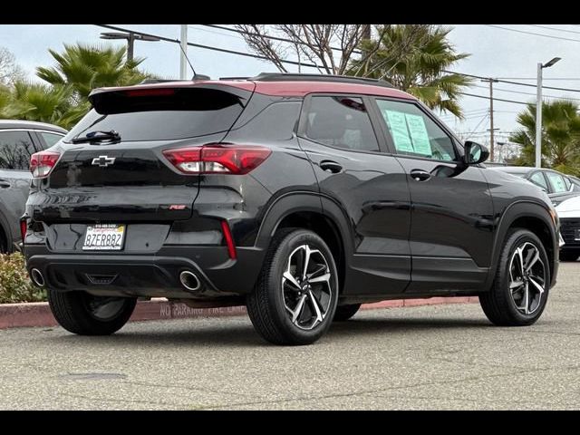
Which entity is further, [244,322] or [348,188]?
[244,322]

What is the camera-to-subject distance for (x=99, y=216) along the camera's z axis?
823 cm

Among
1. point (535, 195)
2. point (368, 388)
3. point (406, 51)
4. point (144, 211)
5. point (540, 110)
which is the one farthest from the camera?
point (540, 110)

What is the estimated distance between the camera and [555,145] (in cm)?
4278

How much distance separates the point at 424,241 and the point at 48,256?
276 centimetres

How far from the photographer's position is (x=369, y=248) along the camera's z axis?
8797 mm

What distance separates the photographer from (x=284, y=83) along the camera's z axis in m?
8.70

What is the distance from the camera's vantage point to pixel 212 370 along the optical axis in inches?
285

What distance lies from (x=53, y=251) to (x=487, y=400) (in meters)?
3.50

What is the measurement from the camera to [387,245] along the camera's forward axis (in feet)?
29.3

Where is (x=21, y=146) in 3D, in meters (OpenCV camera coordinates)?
(-2.87, -0.76, 13.30)

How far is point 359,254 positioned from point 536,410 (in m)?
3.02

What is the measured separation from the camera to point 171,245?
793 cm

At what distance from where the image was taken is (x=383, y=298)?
30.1 ft

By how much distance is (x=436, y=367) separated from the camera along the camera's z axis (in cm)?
742

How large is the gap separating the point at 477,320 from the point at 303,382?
171 inches

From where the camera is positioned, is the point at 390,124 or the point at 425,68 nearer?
the point at 390,124

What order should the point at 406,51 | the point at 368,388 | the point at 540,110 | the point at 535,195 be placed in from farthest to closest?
the point at 540,110
the point at 406,51
the point at 535,195
the point at 368,388

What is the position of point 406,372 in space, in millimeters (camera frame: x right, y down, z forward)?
(674, 895, 7215)

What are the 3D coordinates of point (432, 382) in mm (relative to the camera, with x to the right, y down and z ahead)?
(776, 899, 6773)

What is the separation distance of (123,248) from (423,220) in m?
2.37

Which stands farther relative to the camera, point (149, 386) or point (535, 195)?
point (535, 195)

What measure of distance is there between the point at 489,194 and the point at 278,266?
2.49 m
